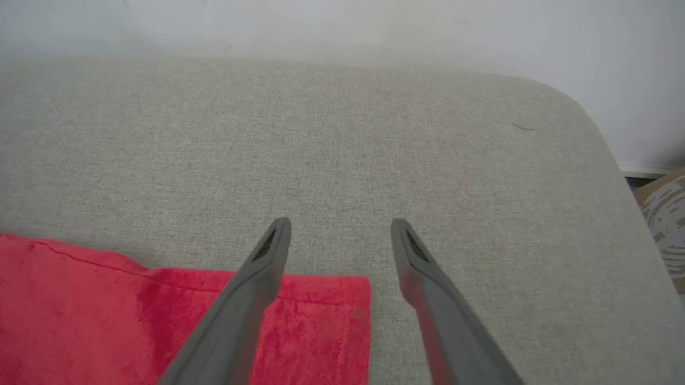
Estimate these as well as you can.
A string stretched from point [309, 225] to point [133, 312] would measure 108 mm.
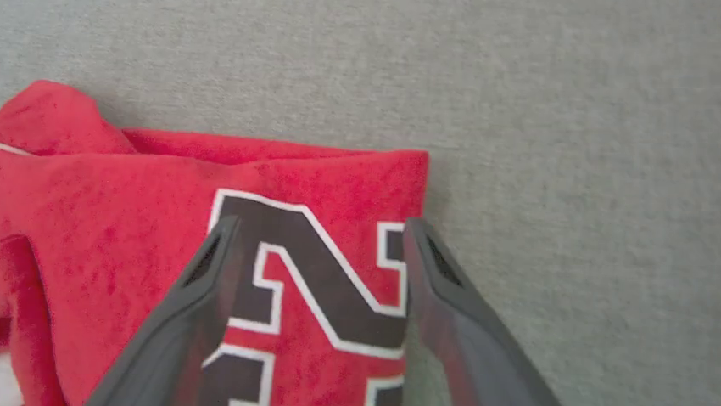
A string stretched from point [189, 217] to point [690, 34] would measure 202 mm.
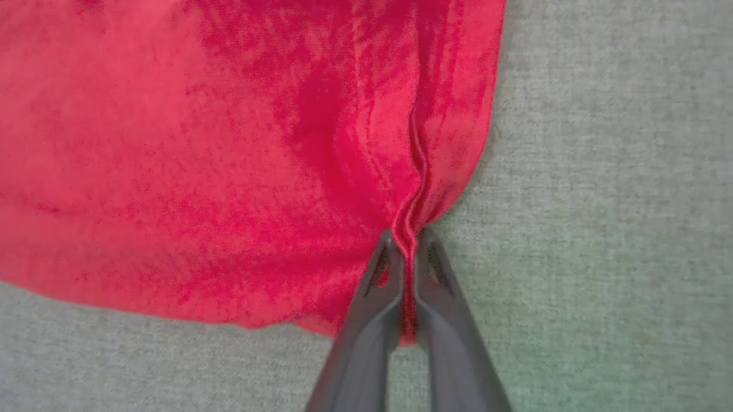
A string stretched from point [382, 358] to point [689, 41] would measure 118 mm.
